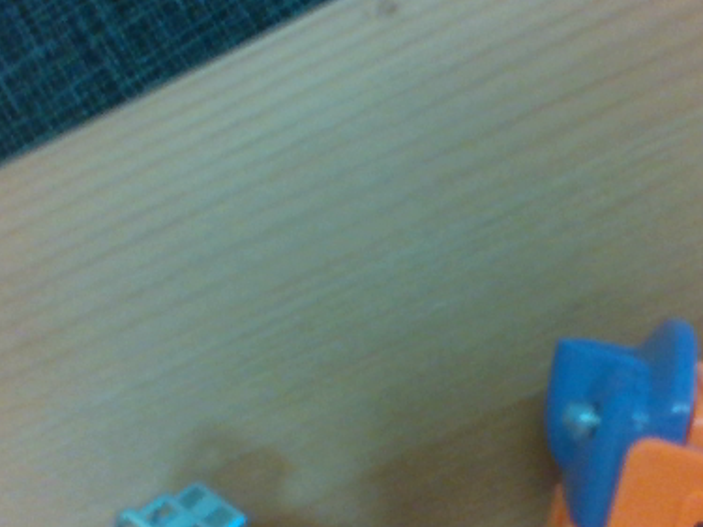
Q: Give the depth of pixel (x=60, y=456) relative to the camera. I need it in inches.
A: 7.3 in.
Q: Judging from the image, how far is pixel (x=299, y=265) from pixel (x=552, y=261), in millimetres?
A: 40 mm.
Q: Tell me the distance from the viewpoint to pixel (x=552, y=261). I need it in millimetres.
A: 177 mm.
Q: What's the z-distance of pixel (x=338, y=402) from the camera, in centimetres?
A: 18.1 cm.
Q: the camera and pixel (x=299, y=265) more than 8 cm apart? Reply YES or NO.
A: YES.
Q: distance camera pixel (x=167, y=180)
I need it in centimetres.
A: 18.3 cm.
